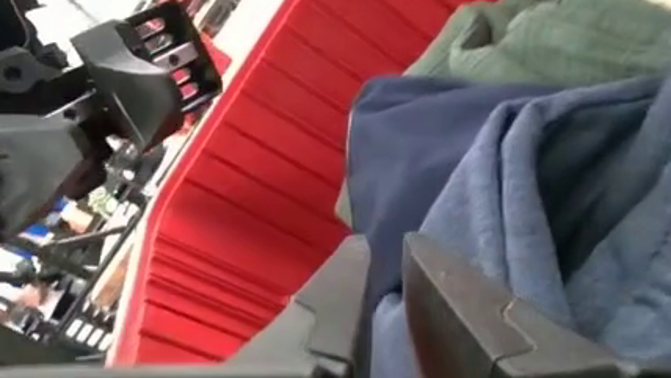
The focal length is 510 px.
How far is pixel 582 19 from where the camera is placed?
9.74 inches

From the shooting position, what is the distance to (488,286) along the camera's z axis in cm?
7.7

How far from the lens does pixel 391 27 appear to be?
0.435 m

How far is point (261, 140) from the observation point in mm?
442

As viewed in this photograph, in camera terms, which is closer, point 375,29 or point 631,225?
point 631,225

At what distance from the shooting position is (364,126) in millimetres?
298

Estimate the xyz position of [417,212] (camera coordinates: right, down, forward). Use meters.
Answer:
(0.039, 0.011, 0.245)

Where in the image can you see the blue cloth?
(389, 361)

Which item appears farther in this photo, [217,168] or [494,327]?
[217,168]

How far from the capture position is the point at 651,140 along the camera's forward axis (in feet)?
0.539

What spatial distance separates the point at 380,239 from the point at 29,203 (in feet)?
0.510

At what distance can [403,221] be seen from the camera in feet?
0.815

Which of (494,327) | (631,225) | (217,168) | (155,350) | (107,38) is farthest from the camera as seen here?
(217,168)

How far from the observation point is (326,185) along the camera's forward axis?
0.468 m

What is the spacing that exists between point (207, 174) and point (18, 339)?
320mm

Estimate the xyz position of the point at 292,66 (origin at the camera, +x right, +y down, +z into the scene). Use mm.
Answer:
(-37, -104, 428)

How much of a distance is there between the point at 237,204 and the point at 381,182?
21.5cm

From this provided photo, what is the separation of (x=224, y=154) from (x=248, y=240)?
0.261ft
